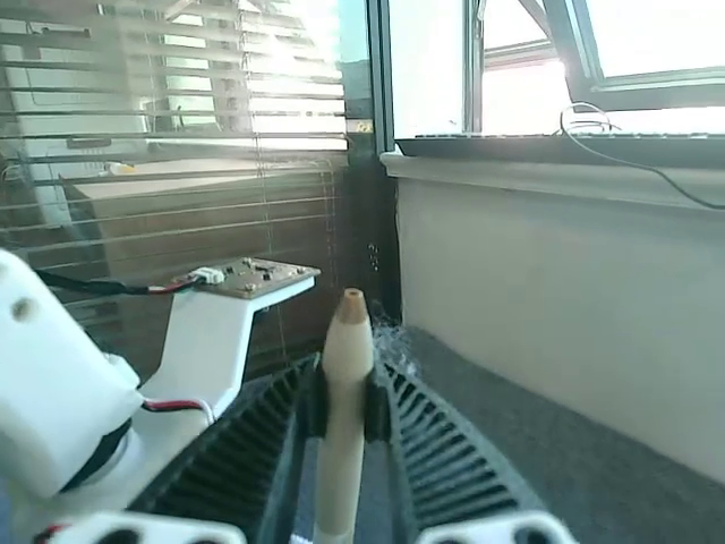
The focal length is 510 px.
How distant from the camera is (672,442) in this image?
0.484 meters

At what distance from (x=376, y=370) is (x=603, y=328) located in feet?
1.505

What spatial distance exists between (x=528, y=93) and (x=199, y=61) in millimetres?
455

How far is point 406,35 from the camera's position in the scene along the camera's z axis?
70.5 centimetres

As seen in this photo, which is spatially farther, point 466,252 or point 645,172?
point 466,252

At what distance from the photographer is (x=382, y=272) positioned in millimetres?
795

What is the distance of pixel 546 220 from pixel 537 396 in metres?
0.215

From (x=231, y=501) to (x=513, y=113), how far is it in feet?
2.551

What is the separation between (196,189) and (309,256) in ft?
0.584

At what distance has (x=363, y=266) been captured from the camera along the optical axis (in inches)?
30.52

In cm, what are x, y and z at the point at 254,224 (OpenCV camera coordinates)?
(-16.2, -6.3, 67.5)

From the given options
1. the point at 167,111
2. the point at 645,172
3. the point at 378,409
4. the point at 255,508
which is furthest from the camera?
the point at 167,111

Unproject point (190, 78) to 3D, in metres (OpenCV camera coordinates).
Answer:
(-0.217, -0.226, 0.598)

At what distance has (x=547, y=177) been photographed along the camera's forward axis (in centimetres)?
51.1

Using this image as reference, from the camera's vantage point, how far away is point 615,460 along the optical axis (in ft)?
1.629

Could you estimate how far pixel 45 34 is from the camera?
0.513 meters

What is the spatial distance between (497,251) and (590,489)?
0.880ft

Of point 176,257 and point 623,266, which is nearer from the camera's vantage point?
point 623,266

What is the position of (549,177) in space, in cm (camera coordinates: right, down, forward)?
(17.2, -9.5, 50.9)

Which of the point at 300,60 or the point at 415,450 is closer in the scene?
the point at 415,450

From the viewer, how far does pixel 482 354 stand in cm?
66.9

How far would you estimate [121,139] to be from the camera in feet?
1.874

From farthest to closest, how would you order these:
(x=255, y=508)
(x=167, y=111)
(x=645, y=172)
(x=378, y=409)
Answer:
(x=167, y=111) > (x=645, y=172) > (x=378, y=409) > (x=255, y=508)
